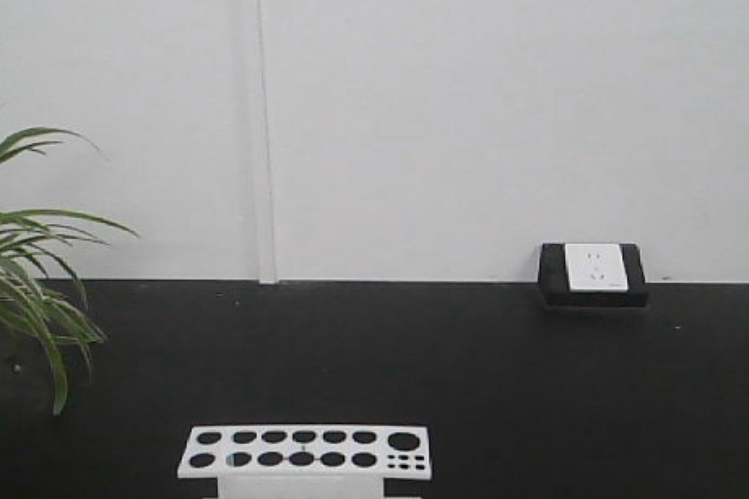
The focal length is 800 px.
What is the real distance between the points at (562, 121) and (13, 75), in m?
0.79
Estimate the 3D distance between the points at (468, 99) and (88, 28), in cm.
54.1
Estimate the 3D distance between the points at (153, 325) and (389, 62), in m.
0.50
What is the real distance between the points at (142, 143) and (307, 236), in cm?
27.8
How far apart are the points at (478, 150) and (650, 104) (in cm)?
25.2
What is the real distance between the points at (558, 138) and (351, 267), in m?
0.36
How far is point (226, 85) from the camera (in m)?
1.13
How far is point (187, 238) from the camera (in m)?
1.23
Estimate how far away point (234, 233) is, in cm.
122.2
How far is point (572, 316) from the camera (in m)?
1.16
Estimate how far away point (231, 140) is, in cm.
116.3
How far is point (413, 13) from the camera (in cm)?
108.8
